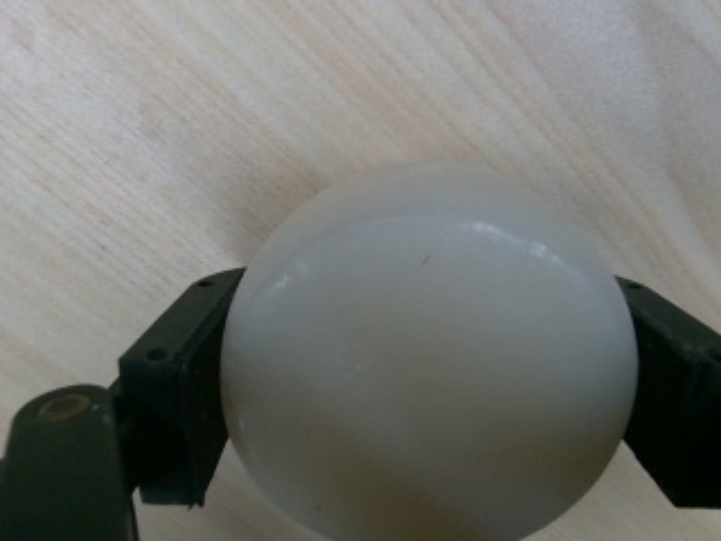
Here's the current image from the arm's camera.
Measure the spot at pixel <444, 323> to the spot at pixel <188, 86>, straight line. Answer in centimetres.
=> ~7.4 centimeters
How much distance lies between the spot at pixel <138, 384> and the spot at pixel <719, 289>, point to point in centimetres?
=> That's roughly 12.7 centimeters.
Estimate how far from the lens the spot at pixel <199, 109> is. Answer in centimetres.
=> The depth is 10.4 centimeters.
